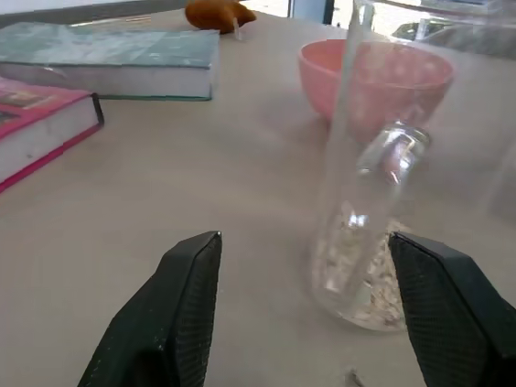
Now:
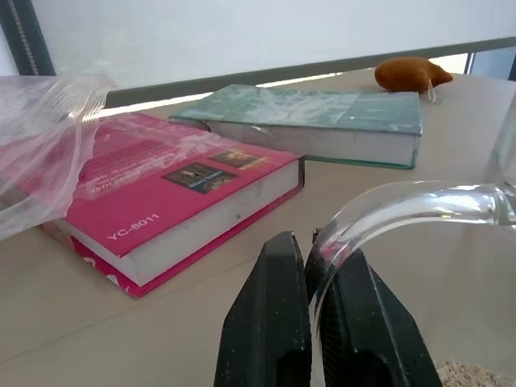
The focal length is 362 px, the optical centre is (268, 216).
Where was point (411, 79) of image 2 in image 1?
[217, 18]
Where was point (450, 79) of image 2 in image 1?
[254, 17]
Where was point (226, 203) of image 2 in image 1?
[8, 143]
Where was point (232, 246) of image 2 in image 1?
[25, 185]
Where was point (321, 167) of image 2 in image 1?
[122, 105]
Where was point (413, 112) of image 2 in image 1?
[210, 48]
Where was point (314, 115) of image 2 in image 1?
[114, 54]
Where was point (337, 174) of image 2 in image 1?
[140, 110]
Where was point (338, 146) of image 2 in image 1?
[139, 83]
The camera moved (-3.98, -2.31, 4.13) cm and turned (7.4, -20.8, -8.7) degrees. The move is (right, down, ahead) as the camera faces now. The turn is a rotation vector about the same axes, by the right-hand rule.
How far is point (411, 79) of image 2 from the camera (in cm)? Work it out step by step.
Same point in image 1: (217, 18)
Lens distortion: small
With the camera's turn undone = (217, 18) rotated by (-7.4, 20.8, 8.7) degrees = (375, 75)
Disparity in x = 375 - 411 = -36 px
Pixels from centre = 375 - 268 = 107 px
Depth = (focal length * move right - pixels from centre * move ahead) / disparity = (362 * (-3.98) - 107 * 4.13) / (-36) = (-1440.76 - 441.91) / (-36) = -1882.67 / (-36) = 52.3 cm
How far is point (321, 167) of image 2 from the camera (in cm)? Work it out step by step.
Same point in image 1: (122, 105)
Lens distortion: small
With the camera's turn undone = (122, 105) rotated by (-7.4, 20.8, 8.7) degrees = (276, 151)
Disparity in x = 276 - 321 = -45 px
Pixels from centre = 276 - 268 = 8 px
Depth = (focal length * move right - pixels from centre * move ahead) / disparity = (362 * (-3.98) - 8 * 4.13) / (-45) = (-1440.76 - 33.04) / (-45) = -1473.8 / (-45) = 32.8 cm
